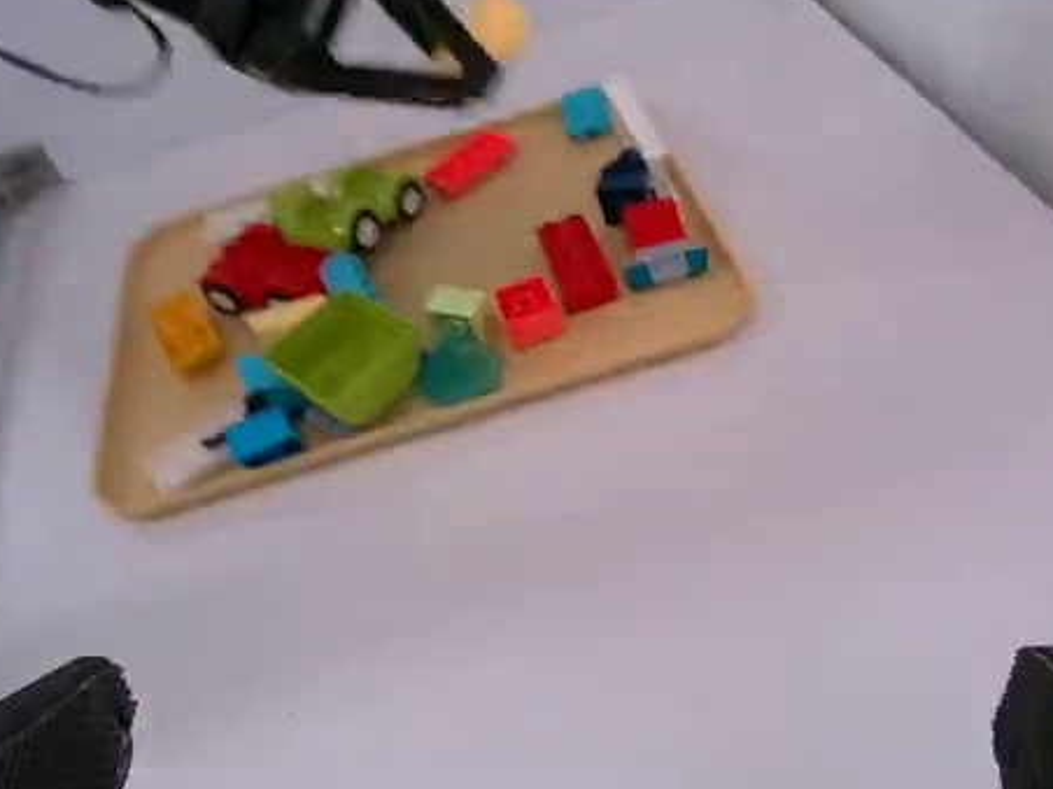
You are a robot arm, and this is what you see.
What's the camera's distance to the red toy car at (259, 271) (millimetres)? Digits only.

571

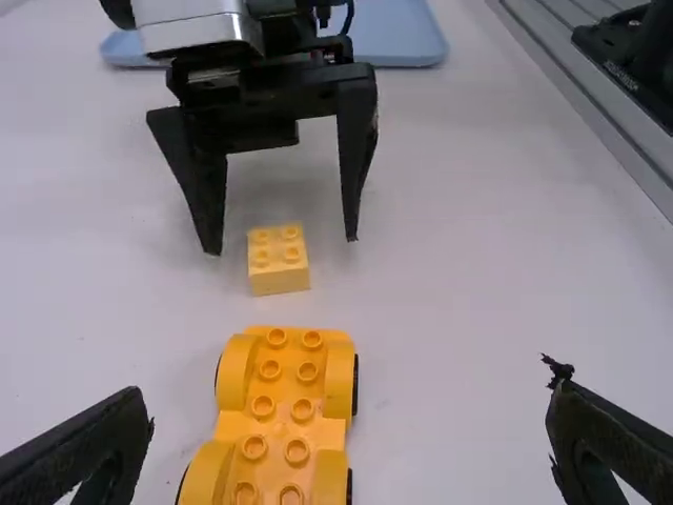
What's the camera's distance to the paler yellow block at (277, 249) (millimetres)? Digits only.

229

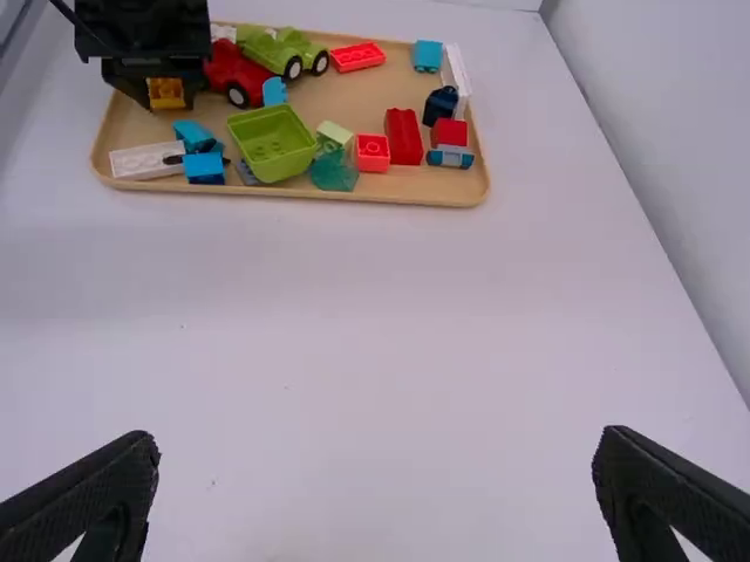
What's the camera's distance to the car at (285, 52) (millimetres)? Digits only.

483

